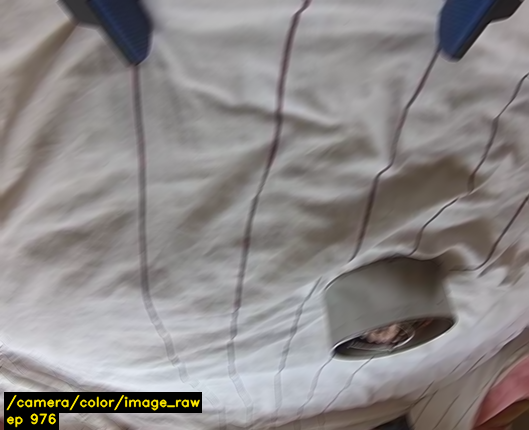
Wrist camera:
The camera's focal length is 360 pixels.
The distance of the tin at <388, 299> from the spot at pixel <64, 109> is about 21.2 cm.
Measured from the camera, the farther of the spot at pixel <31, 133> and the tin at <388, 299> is the tin at <388, 299>.
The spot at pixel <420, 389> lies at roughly 68.1 cm from the camera.
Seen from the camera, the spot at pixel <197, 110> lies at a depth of 12.6 cm.
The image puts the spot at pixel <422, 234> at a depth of 19.6 cm.
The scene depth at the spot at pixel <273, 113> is 13.2 cm.
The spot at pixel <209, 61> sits 11.0 cm from the camera.
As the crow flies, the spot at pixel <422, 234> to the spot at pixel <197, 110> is 14.6 cm.
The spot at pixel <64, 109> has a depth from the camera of 11.4 cm.
